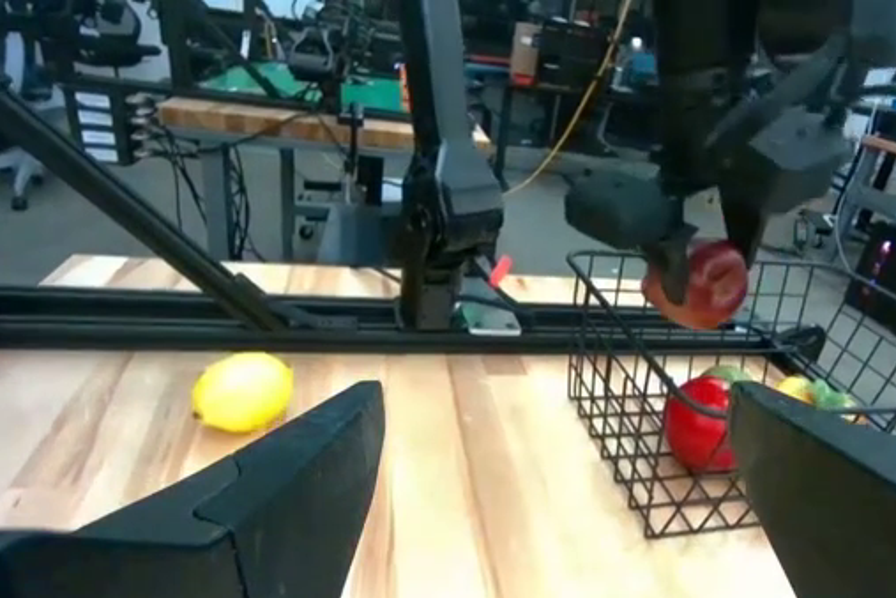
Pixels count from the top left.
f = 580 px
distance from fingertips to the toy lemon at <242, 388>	33.7 cm
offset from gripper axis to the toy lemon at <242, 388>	19.5 cm left / 12.4 cm down
